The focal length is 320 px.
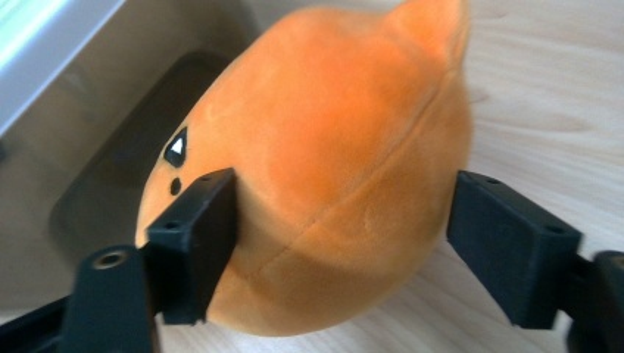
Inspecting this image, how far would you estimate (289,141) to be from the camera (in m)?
0.099

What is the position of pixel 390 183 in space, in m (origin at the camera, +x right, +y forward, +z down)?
(0.024, 0.097, 0.002)

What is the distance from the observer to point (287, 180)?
0.314 feet

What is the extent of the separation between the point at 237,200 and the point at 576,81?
0.195m

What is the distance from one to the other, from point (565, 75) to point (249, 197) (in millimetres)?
192

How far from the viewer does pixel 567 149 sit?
163 millimetres

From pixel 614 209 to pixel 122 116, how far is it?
0.337 m

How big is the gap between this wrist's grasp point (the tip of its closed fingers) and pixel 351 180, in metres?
0.019

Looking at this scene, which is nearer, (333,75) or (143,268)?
(143,268)

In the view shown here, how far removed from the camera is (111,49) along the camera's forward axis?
32.6 cm

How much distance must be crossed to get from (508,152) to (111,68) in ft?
1.136

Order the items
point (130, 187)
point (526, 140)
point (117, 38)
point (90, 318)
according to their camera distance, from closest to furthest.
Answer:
point (90, 318) → point (526, 140) → point (130, 187) → point (117, 38)

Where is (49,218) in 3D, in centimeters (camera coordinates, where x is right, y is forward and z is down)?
(-20.8, 25.2, 3.3)

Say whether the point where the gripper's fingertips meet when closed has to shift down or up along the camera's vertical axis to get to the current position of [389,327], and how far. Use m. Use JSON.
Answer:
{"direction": "down", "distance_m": 0.065}

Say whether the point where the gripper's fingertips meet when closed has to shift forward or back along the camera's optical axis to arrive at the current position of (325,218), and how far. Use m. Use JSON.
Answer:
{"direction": "back", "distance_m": 0.019}

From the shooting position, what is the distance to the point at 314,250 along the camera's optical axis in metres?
0.094

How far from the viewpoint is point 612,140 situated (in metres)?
0.158

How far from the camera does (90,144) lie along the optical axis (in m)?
0.274

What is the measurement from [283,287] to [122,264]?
0.047m

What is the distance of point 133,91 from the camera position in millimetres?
286

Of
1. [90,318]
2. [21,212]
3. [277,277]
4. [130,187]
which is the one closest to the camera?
[90,318]

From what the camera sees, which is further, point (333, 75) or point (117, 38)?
point (117, 38)

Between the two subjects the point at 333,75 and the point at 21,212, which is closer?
the point at 333,75

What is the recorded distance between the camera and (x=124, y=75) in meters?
0.300

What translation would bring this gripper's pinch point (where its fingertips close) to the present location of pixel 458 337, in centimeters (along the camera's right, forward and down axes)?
(5.8, 3.2, 6.5)

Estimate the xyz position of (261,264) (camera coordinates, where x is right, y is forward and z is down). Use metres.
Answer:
(-0.015, 0.094, 0.026)
